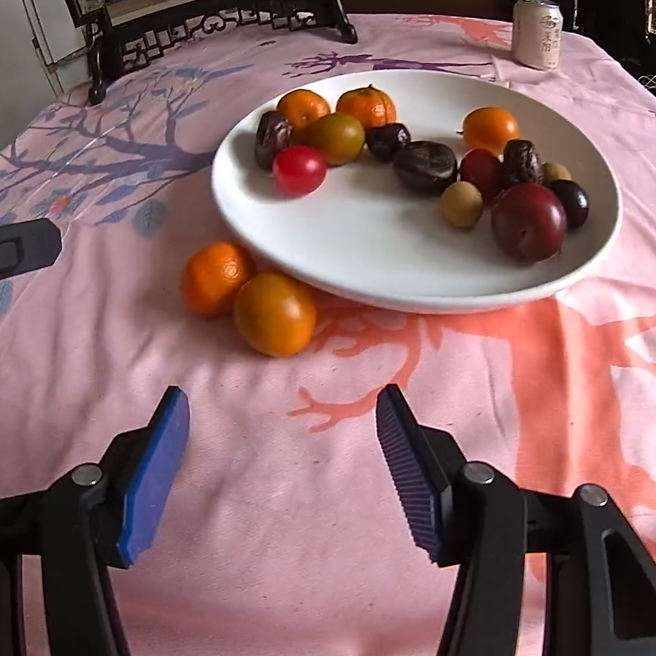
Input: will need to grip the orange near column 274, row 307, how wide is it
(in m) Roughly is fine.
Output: About 0.04 m across.
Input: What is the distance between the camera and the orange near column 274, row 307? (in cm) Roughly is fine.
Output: The orange near column 274, row 307 sits about 17 cm away.
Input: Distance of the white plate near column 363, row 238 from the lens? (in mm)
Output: That's 222 mm.
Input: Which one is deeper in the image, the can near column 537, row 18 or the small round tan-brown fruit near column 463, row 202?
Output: The can lies farther out.
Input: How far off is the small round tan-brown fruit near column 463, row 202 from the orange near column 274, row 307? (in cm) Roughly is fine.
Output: My estimate is 12 cm.
